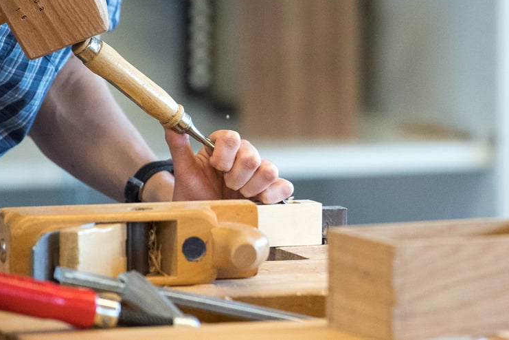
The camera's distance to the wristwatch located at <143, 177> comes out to 4.5 ft.
